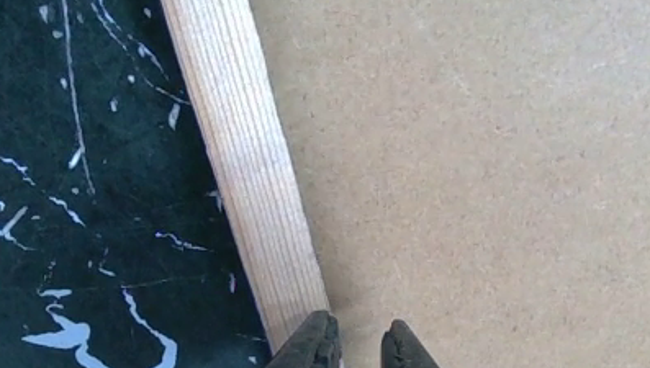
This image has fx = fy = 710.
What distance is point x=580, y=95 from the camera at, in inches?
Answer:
Approximately 6.6 in.
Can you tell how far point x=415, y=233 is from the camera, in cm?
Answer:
Maybe 16.9 cm.
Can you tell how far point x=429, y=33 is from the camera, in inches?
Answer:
About 6.0 in from the camera.
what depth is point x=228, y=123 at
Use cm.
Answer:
Looks like 14.7 cm.
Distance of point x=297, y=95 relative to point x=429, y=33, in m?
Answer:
Just about 0.032 m.
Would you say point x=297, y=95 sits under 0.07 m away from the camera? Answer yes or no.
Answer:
No
